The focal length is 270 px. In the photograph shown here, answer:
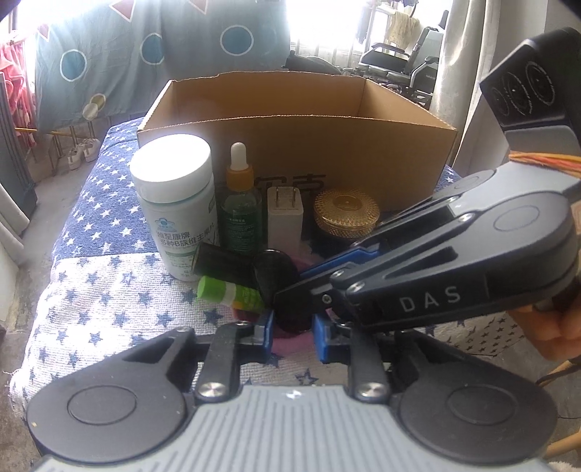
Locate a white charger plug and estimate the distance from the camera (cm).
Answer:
[285, 218], 20.8 cm

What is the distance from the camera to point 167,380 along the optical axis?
0.058 m

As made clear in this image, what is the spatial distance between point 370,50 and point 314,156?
68.85 inches

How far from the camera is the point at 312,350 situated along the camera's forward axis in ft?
0.580

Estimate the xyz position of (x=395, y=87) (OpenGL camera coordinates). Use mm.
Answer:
(528, 816, -1141)

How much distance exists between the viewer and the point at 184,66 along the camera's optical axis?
1.347 metres

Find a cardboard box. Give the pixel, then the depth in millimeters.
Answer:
(291, 145), 209 millimeters

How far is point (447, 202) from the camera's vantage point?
12.7cm

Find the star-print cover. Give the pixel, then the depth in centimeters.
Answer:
(109, 291), 19.2 centimeters

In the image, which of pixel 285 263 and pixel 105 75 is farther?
pixel 105 75

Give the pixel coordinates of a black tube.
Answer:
(222, 263)

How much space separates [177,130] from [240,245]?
0.106m

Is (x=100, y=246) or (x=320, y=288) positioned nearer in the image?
(x=320, y=288)

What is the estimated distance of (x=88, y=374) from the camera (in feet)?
0.168

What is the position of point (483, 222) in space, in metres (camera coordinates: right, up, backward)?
(0.069, 0.008, -0.080)

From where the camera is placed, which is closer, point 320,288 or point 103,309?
point 320,288

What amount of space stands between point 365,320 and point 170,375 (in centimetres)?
6.6

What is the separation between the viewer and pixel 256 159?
210 mm

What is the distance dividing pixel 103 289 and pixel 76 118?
1875 millimetres

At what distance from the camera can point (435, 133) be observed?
0.235 metres

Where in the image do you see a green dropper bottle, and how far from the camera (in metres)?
(242, 214), 0.204 metres

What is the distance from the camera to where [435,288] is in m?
0.071

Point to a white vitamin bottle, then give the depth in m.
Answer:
(178, 211), 0.152 m
